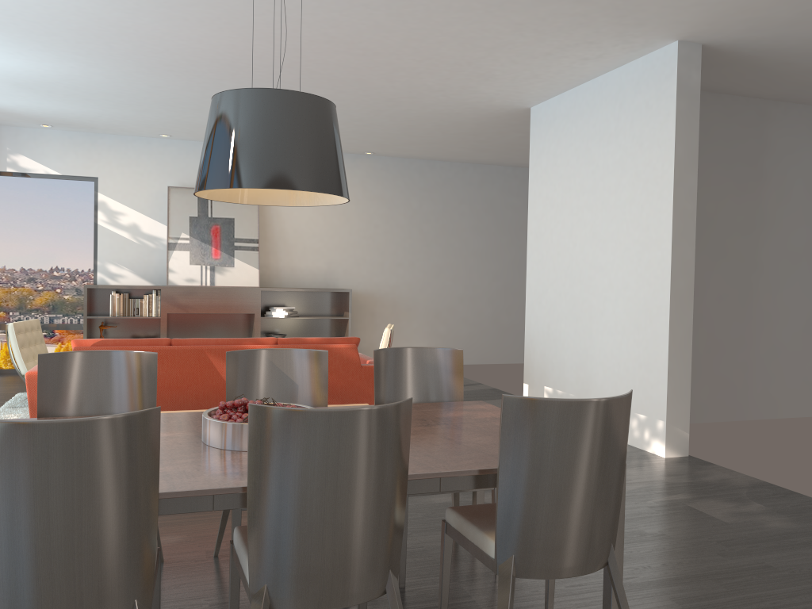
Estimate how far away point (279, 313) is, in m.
9.60
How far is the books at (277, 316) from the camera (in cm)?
961.8
